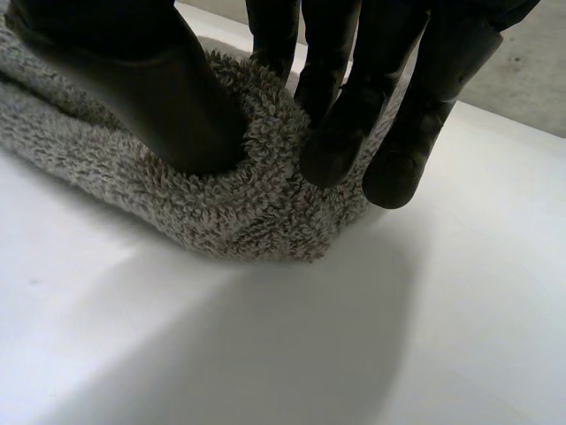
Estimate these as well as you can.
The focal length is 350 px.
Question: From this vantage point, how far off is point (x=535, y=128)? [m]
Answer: 0.514 metres.

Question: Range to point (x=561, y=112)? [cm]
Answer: 49.4 centimetres.

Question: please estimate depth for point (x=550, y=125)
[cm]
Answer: 50.4 centimetres.

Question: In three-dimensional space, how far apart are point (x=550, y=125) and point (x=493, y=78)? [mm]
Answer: 107 millimetres.

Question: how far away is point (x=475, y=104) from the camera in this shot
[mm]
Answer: 546 millimetres.

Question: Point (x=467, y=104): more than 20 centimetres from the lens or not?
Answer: Yes.

